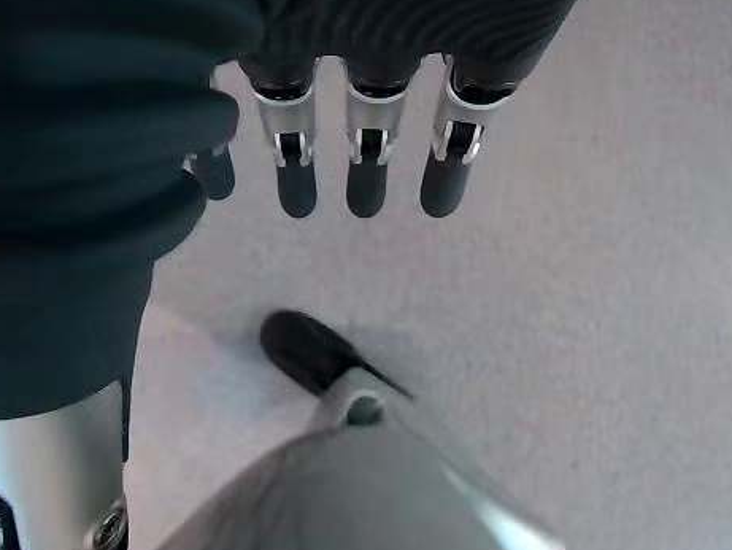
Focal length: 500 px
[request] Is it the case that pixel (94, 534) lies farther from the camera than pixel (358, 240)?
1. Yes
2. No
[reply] 2. No
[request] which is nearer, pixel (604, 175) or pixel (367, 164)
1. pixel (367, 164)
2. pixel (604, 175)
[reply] 1. pixel (367, 164)
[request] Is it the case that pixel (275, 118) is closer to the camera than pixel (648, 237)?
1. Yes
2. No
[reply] 1. Yes
